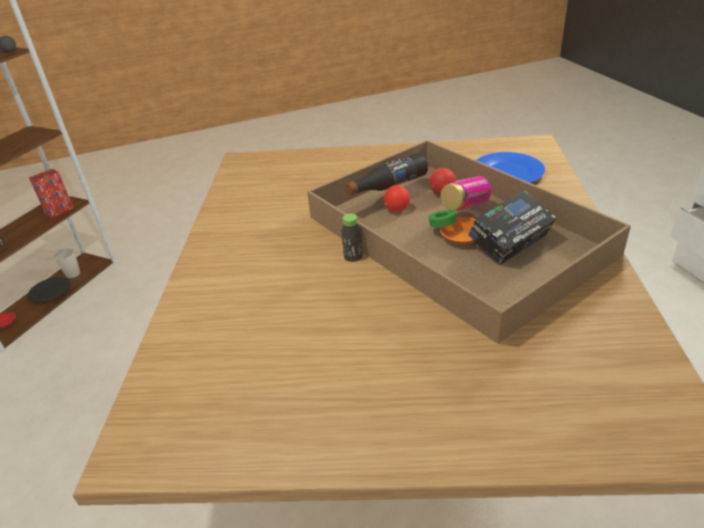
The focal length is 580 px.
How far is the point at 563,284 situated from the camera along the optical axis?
1108mm

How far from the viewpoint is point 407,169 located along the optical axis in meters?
1.422

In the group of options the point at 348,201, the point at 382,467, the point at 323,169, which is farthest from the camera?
the point at 323,169

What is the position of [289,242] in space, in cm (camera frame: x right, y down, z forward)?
(-14.6, -5.1, 135.8)

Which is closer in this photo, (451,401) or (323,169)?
(451,401)

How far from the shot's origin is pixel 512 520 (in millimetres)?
1537

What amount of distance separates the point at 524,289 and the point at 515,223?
0.503 ft

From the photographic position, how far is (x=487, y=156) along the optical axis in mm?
1609

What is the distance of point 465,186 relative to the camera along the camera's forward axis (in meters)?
1.309

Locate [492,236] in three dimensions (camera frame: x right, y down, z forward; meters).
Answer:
(0.292, -0.058, 1.201)

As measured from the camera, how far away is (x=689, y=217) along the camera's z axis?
212.7cm

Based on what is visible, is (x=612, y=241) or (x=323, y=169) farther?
(x=323, y=169)

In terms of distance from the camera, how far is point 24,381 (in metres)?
2.077

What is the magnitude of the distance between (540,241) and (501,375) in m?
0.418

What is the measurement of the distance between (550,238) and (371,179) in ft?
1.416

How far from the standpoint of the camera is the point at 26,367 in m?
2.134

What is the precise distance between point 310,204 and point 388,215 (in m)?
0.194

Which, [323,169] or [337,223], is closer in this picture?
[337,223]

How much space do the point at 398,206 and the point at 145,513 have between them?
111.8cm

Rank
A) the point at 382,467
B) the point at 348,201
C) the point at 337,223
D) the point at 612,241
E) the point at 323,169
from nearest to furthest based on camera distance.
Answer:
1. the point at 382,467
2. the point at 612,241
3. the point at 337,223
4. the point at 348,201
5. the point at 323,169

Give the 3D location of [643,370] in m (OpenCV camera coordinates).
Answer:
(0.492, 0.180, 0.972)

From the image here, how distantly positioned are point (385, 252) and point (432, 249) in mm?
128

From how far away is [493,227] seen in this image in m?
1.207
